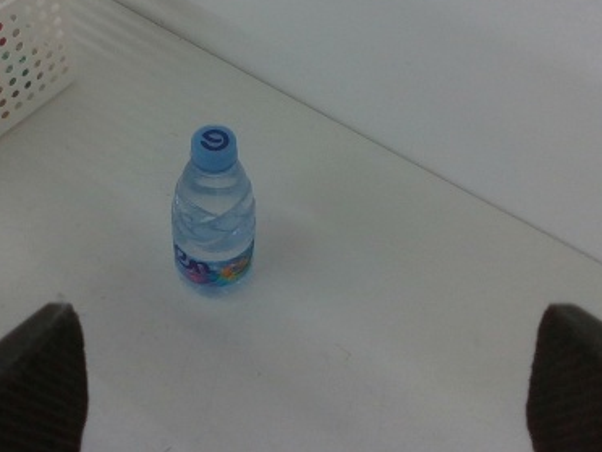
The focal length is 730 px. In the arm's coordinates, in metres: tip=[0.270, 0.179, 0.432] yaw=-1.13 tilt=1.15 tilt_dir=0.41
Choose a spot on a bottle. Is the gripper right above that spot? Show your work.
Bottle: pixel (212, 204)
Where the gripper would land: below the image
Offset right in the image ~ -0.028 m
Offset up in the image ~ 0.286 m
Image right, in the arm's axes = (cos(yaw), sin(yaw)) = (cos(-1.13), sin(-1.13)) = (0.427, -0.904)
Image up, in the arm's axes = (-sin(yaw), cos(yaw)) = (0.904, 0.427)
Move = offset right * image right + offset up * image up = -0.028 * (0.427, -0.904) + 0.286 * (0.904, 0.427) = (0.247, 0.147) m
Target = tip + move = (0.270, 0.179) + (0.247, 0.147) = (0.517, 0.326) m
Distance to move = sqrt(0.247**2 + 0.147**2) = 0.287 m
Lined up (within 0.02 m)? 0.287 >= 0.02, so no
